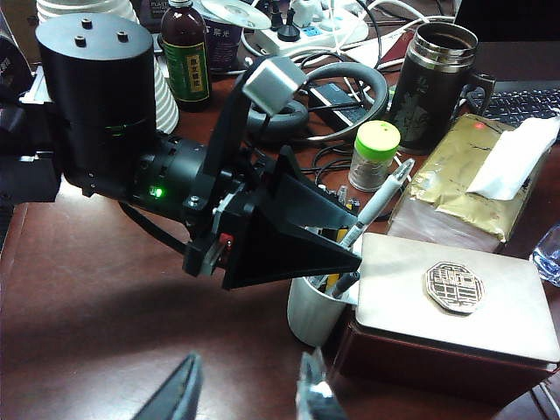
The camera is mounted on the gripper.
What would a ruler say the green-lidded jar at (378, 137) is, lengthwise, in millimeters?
89 millimeters
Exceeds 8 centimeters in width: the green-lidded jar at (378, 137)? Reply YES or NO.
NO
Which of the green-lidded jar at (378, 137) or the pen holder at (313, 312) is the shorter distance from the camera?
The pen holder
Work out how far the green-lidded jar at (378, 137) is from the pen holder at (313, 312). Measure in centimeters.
24 centimeters
